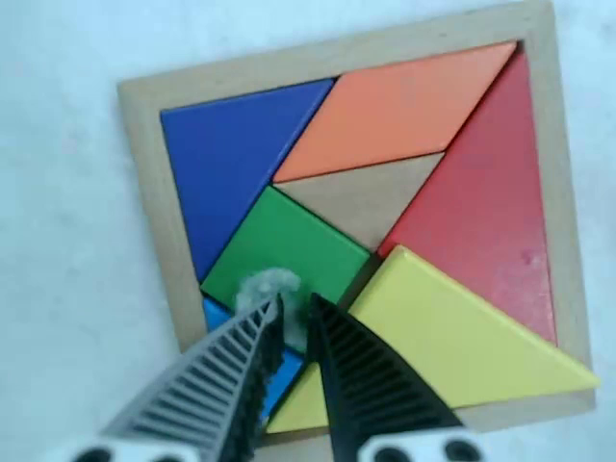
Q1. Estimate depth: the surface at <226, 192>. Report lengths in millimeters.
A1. Its depth is about 111 millimeters.

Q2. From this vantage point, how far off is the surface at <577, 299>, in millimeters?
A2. Roughly 120 millimeters.

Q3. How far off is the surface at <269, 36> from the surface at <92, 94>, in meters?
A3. It comes to 0.048 meters.

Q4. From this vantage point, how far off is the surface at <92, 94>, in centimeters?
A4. Approximately 11.2 centimeters.

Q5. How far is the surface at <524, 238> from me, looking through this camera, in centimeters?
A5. Its depth is about 11.6 centimeters.

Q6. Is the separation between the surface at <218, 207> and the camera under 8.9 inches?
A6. Yes

